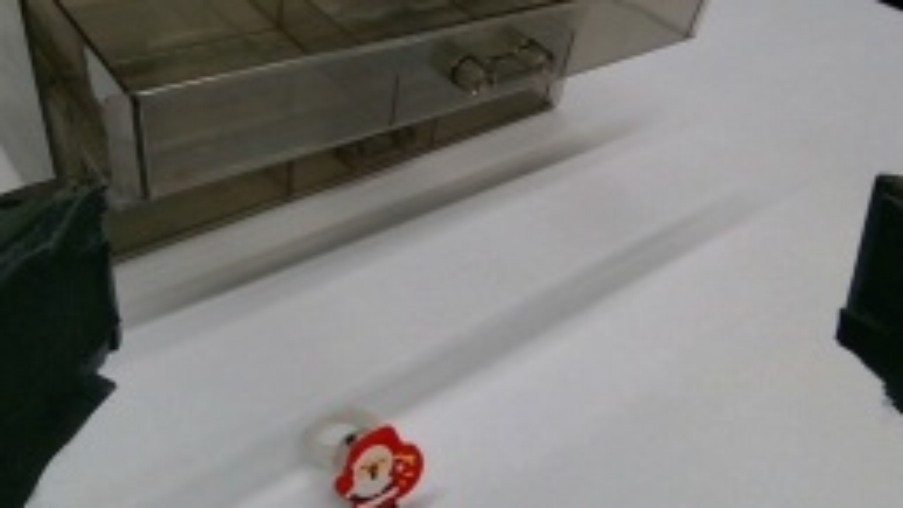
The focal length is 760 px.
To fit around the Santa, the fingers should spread 23 mm.
